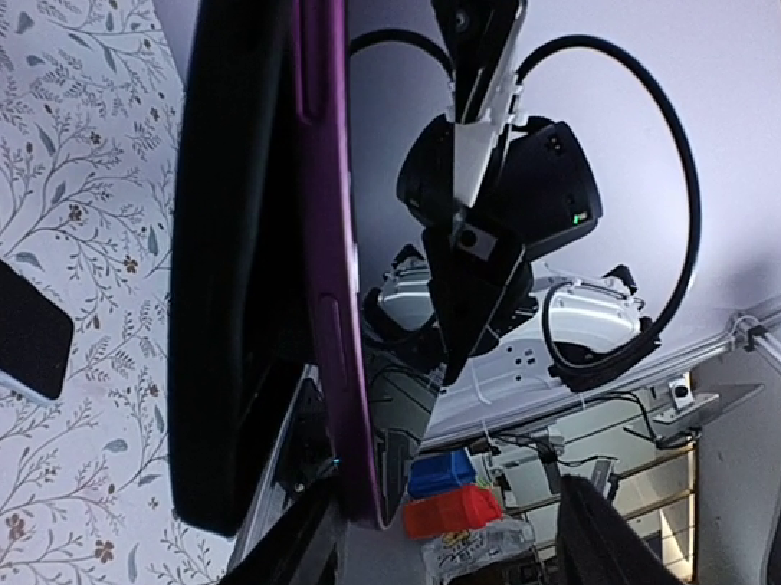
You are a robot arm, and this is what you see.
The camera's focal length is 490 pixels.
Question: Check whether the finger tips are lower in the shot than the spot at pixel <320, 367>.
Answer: Yes

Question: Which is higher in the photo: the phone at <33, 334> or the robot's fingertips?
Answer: The phone at <33, 334>

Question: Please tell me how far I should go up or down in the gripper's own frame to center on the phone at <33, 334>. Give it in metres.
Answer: Down 0.065 metres

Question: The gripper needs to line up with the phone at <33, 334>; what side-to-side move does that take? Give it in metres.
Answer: Left 0.276 metres

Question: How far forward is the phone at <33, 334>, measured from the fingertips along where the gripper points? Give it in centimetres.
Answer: 13.1 centimetres

